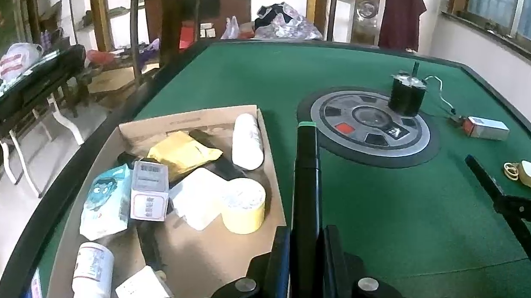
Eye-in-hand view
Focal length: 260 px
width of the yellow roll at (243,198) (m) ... 0.035
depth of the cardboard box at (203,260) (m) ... 0.197
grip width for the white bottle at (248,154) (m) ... 0.032
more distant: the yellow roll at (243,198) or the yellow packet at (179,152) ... yellow packet
